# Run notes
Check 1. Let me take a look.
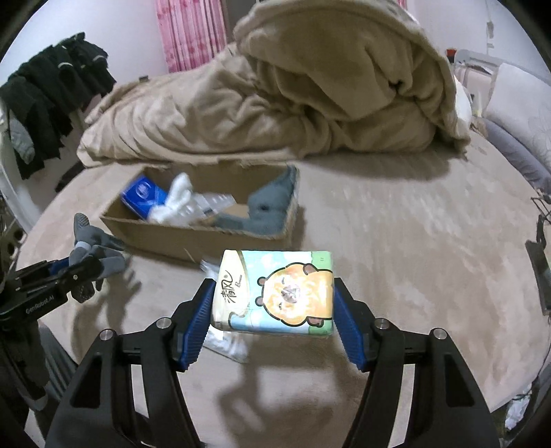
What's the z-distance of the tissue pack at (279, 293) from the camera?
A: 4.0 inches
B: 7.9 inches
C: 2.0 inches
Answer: A
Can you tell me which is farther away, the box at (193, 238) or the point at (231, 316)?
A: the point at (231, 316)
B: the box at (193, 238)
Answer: B
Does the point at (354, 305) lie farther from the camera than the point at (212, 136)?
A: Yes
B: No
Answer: B
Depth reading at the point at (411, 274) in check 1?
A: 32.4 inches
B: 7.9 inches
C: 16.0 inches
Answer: B
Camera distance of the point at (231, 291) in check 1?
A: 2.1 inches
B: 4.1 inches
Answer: B
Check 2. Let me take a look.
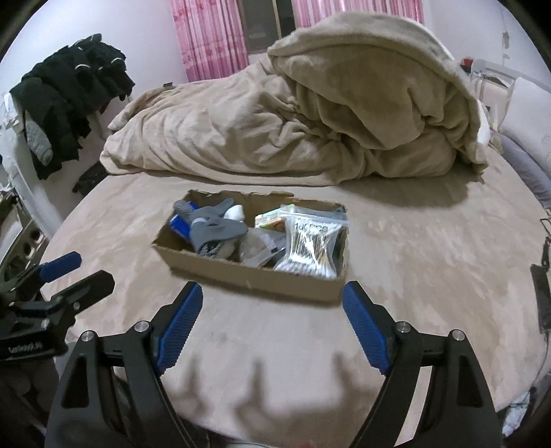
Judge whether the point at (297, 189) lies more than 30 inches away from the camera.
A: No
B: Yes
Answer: A
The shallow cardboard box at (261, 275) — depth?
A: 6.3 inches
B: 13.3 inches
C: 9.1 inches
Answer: C
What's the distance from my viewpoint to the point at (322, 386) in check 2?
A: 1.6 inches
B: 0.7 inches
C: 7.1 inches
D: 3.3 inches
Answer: C
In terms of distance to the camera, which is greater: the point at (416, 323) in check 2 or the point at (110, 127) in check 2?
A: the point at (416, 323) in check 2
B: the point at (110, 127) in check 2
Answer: B
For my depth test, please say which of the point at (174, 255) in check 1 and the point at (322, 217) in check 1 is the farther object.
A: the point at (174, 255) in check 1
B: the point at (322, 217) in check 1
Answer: B
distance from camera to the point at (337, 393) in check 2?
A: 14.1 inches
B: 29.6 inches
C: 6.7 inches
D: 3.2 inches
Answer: C
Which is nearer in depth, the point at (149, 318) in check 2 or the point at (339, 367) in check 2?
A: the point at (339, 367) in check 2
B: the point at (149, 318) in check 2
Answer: A
